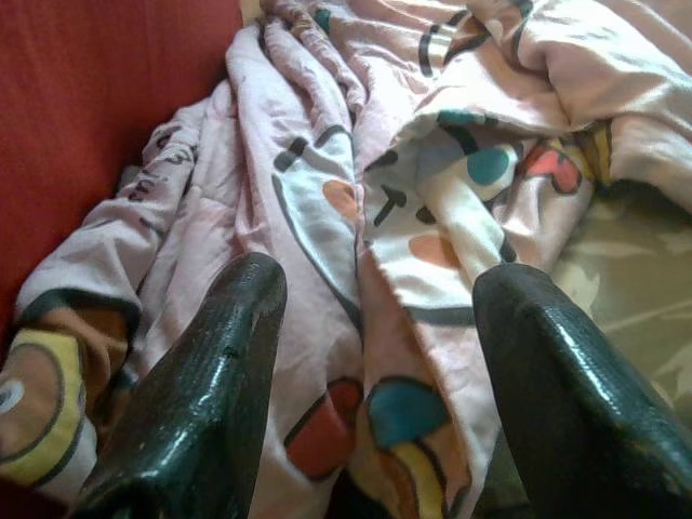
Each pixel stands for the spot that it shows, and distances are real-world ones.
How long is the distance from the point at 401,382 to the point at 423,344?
24 mm

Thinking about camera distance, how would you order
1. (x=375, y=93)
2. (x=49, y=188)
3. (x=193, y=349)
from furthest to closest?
1. (x=375, y=93)
2. (x=49, y=188)
3. (x=193, y=349)

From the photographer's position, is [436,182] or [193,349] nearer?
[193,349]

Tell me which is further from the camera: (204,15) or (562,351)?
(204,15)

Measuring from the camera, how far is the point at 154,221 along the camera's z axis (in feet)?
0.874

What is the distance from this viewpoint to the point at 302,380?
226 millimetres

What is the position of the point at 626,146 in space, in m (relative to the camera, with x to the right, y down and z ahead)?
(0.177, -0.072, 0.269)

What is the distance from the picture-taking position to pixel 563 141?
302 millimetres

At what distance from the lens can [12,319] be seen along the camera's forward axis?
0.203 meters

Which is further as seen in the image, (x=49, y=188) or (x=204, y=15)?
(x=204, y=15)

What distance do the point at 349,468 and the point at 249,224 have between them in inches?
6.20

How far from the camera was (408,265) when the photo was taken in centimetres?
24.3

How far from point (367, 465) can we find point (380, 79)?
34.3cm

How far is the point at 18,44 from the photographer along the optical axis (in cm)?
18.9

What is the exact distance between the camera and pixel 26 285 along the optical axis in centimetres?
20.8

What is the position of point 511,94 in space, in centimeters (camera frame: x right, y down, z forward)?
(13.1, -13.1, 33.8)

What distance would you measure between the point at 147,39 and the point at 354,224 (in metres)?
0.215

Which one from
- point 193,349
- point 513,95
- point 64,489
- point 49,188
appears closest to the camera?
point 193,349

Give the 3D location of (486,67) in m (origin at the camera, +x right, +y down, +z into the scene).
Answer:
(0.122, -0.168, 0.373)

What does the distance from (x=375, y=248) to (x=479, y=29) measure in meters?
0.276

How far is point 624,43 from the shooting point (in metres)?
0.305

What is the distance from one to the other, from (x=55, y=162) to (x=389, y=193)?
7.46 inches

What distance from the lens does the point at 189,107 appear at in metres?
0.393
